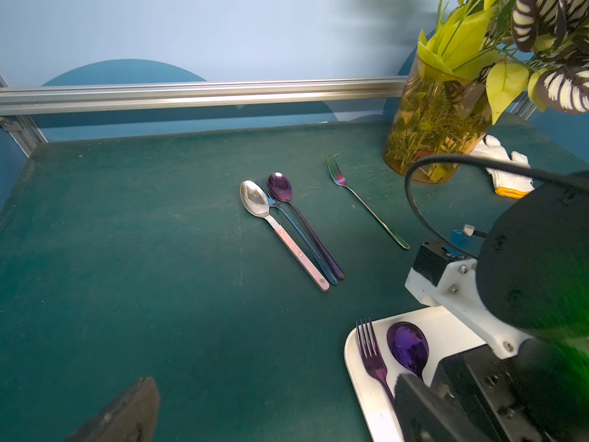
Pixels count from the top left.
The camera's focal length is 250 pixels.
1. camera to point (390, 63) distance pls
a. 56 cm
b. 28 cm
a
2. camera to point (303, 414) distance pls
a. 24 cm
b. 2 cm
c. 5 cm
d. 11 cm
a
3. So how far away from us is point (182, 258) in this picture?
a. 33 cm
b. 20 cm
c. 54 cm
a
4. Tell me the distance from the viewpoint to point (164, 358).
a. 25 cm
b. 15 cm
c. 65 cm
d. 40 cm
a
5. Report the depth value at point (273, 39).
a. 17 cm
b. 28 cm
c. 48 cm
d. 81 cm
c
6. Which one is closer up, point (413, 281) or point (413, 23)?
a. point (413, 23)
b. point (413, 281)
b
